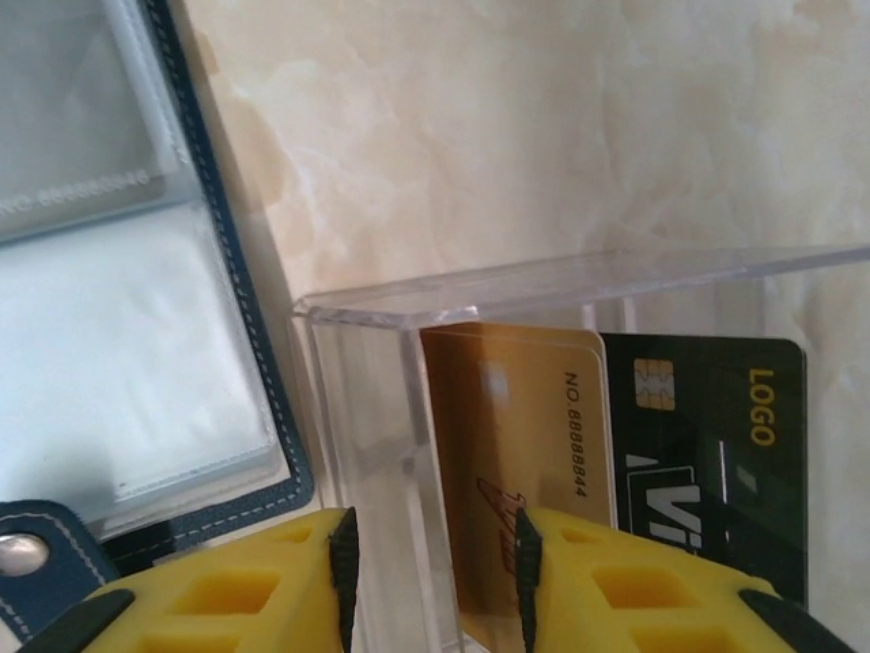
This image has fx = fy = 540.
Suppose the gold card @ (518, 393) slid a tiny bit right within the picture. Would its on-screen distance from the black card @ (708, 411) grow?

No.

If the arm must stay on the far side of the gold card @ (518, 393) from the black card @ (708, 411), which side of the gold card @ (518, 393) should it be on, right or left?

Left.

